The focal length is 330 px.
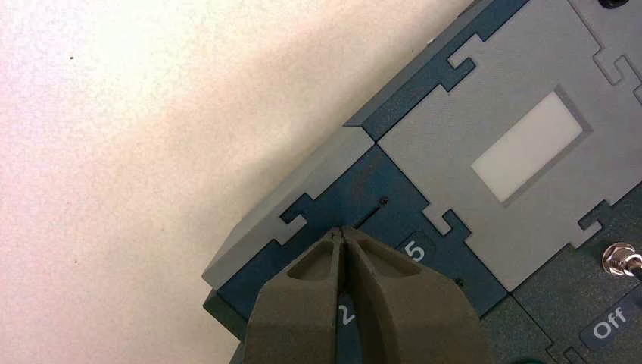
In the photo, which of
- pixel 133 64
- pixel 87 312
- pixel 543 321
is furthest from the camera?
pixel 87 312

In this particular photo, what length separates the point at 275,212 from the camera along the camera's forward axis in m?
0.146

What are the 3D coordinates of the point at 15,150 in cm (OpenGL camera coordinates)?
(-20.6, 2.3, -21.9)

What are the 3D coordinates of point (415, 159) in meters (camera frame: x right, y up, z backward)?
(0.042, 0.011, -0.145)

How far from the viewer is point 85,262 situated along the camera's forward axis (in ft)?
0.771

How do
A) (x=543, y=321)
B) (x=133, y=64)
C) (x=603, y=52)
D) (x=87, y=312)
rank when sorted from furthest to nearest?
(x=87, y=312) > (x=133, y=64) > (x=543, y=321) > (x=603, y=52)

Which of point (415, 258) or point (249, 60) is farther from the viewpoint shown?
point (249, 60)

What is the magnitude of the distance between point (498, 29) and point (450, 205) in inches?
3.06

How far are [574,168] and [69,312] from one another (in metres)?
0.332

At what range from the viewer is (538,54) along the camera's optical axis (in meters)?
0.140

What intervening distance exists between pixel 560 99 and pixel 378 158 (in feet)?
0.279

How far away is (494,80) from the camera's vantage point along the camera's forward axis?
141 mm

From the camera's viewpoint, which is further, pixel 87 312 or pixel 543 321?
pixel 87 312

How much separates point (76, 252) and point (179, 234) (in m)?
0.075

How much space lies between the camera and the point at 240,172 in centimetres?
22.9

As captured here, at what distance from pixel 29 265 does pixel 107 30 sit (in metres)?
0.175

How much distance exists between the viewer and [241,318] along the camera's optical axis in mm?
152

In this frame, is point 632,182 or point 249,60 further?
point 249,60

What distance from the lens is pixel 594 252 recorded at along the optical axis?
0.156m

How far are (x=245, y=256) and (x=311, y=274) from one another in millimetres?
65

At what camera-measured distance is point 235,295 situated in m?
0.151

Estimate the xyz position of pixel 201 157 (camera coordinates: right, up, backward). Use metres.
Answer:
(-0.082, 0.019, -0.226)

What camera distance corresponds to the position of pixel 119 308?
9.53 inches
